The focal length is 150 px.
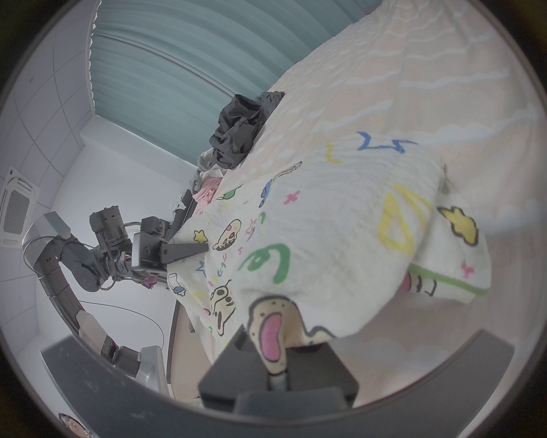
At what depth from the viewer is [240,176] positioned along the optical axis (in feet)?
1.351

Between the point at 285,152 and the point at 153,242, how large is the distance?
25.5 cm

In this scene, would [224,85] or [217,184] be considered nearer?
[217,184]

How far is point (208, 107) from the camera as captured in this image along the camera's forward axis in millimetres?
1363

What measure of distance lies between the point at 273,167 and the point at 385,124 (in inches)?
7.56

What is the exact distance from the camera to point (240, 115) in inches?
18.15

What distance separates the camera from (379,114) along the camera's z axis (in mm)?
116

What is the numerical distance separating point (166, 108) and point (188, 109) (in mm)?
341

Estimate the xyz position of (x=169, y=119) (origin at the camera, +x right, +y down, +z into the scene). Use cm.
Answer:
(-139.8, -134.8, 150.2)

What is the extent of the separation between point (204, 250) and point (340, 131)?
0.255 meters

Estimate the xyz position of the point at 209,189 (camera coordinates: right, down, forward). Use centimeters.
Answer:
(-29.0, -13.4, 63.3)

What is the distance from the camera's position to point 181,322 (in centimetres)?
178.1

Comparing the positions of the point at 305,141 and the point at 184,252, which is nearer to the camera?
the point at 184,252

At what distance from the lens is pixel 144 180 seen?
1874 millimetres

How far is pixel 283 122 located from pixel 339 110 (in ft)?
0.627

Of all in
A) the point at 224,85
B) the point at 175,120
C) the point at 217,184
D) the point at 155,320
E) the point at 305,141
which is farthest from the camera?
the point at 155,320

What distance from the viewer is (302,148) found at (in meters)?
0.207

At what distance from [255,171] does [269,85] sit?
1.391 meters

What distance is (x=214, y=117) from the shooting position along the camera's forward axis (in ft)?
4.897

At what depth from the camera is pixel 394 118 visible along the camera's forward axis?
3.93 inches

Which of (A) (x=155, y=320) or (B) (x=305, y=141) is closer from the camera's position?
(B) (x=305, y=141)

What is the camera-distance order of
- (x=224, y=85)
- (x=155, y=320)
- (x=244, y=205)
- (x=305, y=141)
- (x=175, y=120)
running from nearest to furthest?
(x=305, y=141), (x=244, y=205), (x=224, y=85), (x=175, y=120), (x=155, y=320)

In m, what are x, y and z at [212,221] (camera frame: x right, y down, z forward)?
(-0.107, 0.004, 0.252)
